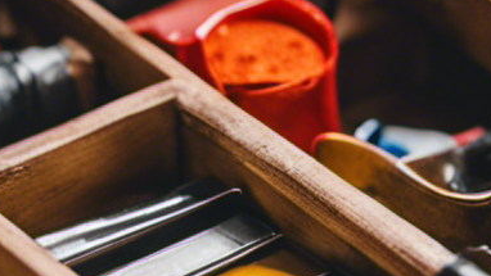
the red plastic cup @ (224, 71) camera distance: 62 centimetres
